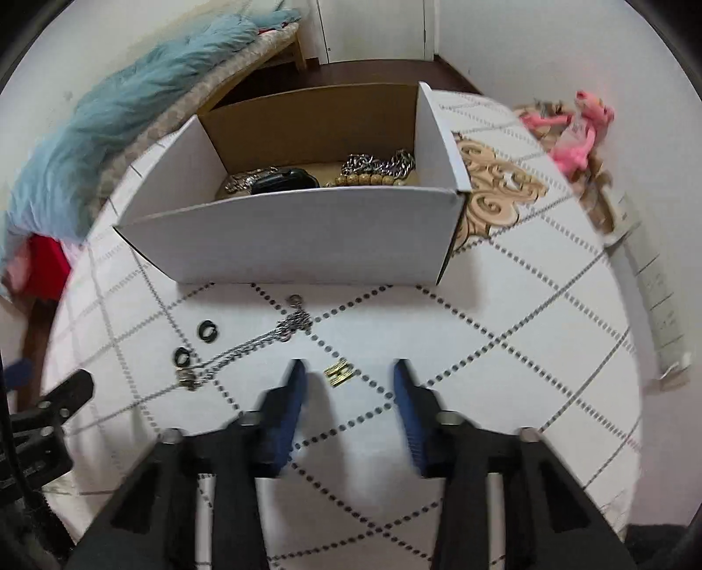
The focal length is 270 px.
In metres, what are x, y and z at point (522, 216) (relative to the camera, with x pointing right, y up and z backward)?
(0.125, 0.059, -0.161)

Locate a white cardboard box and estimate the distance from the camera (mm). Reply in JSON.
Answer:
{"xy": [307, 237], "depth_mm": 113}

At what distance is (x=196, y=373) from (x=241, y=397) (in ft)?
0.111

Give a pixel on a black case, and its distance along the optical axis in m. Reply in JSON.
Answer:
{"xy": [285, 181], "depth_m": 0.151}

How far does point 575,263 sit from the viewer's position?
0.460 feet

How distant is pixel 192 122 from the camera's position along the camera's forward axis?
0.149 m

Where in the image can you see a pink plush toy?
(574, 132)

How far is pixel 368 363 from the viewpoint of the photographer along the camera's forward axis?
0.429 ft

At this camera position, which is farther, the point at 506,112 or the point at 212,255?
the point at 506,112

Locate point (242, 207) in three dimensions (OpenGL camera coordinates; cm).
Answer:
(-4.2, 3.5, -9.6)

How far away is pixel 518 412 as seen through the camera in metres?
0.109

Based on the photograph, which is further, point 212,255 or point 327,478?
point 212,255

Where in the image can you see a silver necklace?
(263, 342)

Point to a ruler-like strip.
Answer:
(653, 298)

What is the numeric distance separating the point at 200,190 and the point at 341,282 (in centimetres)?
14.0

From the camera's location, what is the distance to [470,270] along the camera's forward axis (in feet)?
0.482

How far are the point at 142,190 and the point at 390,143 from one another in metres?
0.176

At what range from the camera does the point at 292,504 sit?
0.102 metres

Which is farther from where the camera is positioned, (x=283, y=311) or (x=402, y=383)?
(x=283, y=311)

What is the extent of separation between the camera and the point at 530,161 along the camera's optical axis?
19.0 cm

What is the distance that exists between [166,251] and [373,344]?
12.7 cm

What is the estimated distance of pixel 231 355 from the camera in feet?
0.459
